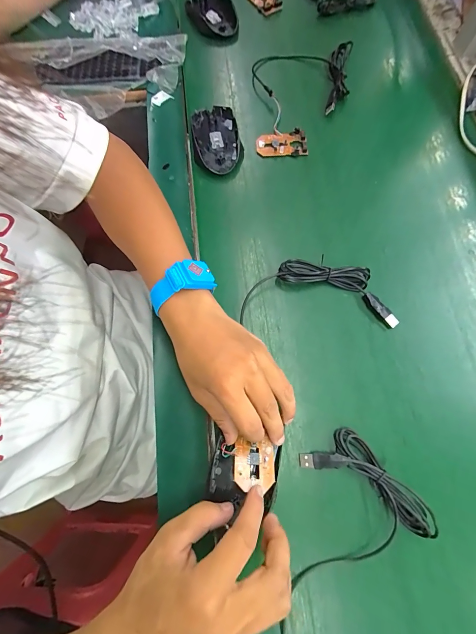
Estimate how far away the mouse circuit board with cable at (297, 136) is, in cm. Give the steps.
Edges: (302, 55), (302, 156)
True size ≈ 14.6 cm
Size in the image = 156 - 55 = 101 px
Focal length ≈ 300 px
Distance = focal length * true size / size in the image = 300 * 14.6 / 101 = 43.4 cm
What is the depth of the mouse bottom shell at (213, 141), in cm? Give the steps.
Edges: (216, 106), (216, 175)
True size ≈ 9.6 cm
Size in the image = 175 - 106 = 69 px
Distance = focal length * true size / size in the image = 300 * 9.6 / 69 = 41.7 cm
